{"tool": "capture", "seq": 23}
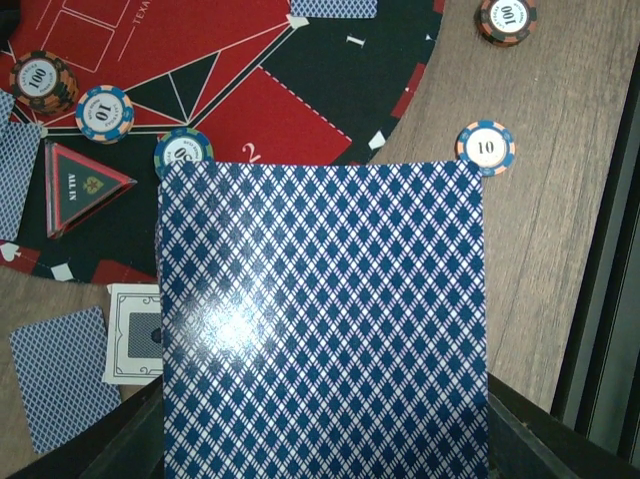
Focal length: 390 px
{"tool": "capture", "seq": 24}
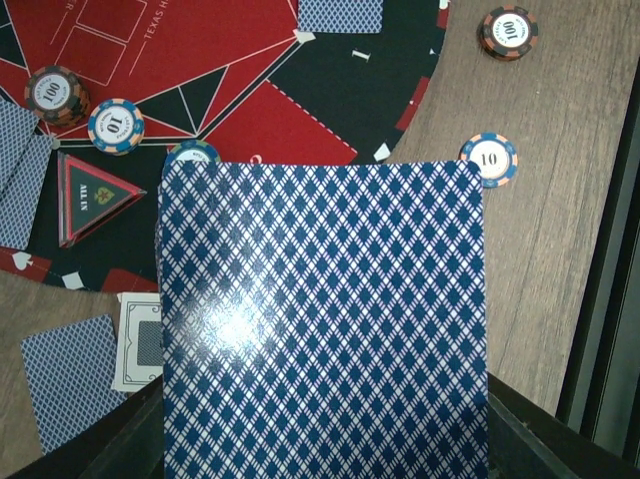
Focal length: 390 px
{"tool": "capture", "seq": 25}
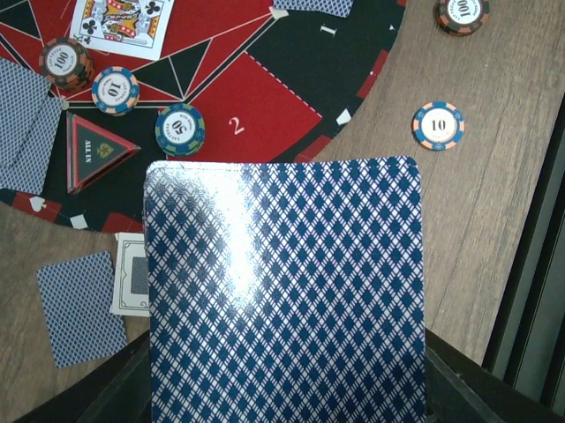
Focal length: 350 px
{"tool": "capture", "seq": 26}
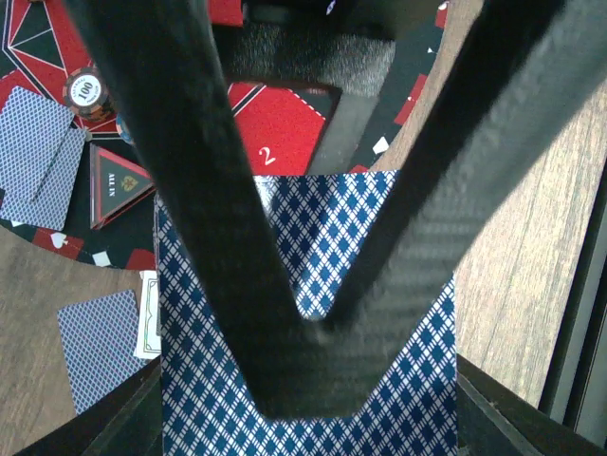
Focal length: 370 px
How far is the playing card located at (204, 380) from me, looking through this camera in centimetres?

7.3

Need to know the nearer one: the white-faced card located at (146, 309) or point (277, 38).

point (277, 38)

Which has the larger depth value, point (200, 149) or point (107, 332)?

point (107, 332)

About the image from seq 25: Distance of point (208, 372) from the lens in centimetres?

7.2

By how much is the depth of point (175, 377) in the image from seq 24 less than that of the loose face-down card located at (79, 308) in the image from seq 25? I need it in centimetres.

21.9

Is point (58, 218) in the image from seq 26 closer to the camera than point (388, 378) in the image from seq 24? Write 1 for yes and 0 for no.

0

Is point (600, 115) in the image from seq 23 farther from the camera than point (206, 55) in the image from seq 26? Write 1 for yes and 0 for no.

1

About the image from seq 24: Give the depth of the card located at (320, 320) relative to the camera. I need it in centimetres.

7.3

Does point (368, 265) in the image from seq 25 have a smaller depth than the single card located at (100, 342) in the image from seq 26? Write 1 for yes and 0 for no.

1

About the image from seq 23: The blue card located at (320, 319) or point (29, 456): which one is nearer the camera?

blue card located at (320, 319)

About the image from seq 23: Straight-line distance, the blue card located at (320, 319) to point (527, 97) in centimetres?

27.8

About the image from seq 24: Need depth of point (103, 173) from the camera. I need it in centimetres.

28.0

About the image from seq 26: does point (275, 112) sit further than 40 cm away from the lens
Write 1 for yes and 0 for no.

0

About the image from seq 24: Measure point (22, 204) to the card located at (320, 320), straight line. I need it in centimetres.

30.6

